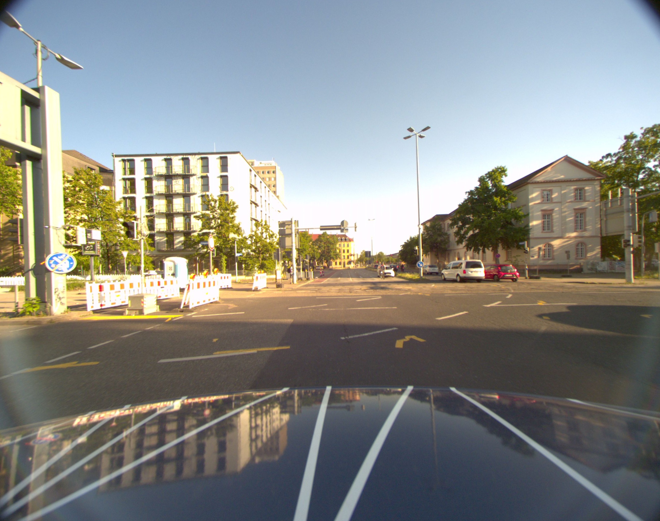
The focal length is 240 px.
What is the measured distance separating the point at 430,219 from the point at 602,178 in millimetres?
30603

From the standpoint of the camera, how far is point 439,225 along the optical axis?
59.0 m

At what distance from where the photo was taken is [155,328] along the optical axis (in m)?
6.57

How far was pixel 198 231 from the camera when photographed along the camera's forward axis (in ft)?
115

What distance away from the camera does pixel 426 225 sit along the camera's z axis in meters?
60.6

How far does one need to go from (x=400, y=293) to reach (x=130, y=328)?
11477 millimetres

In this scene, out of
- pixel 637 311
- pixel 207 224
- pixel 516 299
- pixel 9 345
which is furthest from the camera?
pixel 207 224

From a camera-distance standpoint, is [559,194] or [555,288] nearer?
[555,288]

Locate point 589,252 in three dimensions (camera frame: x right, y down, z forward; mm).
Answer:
(35383, -1051, 33075)

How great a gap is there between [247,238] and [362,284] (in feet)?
65.6

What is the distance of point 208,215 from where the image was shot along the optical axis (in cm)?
2966

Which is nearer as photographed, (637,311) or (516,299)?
(637,311)

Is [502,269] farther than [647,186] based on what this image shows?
No

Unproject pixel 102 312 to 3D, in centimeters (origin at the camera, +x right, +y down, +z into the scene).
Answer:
(-896, 205, 935)

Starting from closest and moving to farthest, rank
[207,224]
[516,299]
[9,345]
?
[9,345] → [516,299] → [207,224]

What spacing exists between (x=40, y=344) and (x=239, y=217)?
3152 centimetres

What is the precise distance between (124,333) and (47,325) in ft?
9.45

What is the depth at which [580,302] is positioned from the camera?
9.03 meters

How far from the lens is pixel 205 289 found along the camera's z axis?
9.21 metres

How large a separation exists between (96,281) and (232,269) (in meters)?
14.7

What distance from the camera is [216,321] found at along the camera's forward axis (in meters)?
7.27

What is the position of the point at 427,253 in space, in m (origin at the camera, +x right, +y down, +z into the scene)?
(23.91, -1.58, 59.56)

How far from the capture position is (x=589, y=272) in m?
29.1
